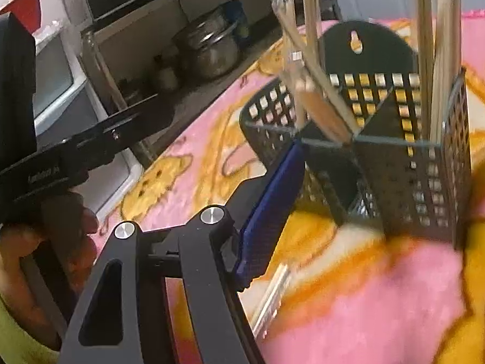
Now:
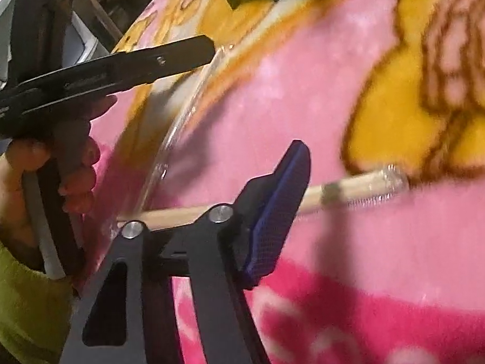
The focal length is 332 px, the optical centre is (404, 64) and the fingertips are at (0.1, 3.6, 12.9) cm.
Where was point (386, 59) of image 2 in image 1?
[457, 325]
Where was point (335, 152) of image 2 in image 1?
out of view
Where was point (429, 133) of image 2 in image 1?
out of view
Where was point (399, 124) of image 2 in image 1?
out of view
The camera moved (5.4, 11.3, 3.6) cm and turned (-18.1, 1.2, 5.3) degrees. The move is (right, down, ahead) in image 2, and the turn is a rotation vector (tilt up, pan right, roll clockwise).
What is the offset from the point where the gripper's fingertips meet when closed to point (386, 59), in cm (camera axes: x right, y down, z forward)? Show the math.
Match in image 1: (457, 325)
Lens distortion: too large to triangulate
Depth by eye ≈ 17.9 cm
Right of the camera = (x − centre x) × depth ÷ focal length = (386 − 404) × 17.9 ÷ 332 = -1.0 cm
Down from the camera = (y − centre y) × depth ÷ focal length = (59 − 64) × 17.9 ÷ 332 = -0.3 cm
From the fingertips = (right, down, depth) − fingertips = (-1.0, -0.3, 17.9) − (0.1, 3.6, 12.9) = (-1.1, -3.9, 5.0) cm
Between the fingers? no
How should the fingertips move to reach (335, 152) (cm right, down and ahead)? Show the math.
Match in image 1: out of view, so can't triangulate
Depth by eye ≈ 14.7 cm
Right of the camera ≈ -3.2 cm
Down from the camera ≈ 4.1 cm
From the fingertips = (right, down, depth) − fingertips = (-3.2, 4.1, 14.7) − (0.1, 3.6, 12.9) = (-3.3, 0.5, 1.8) cm
Between the fingers? no
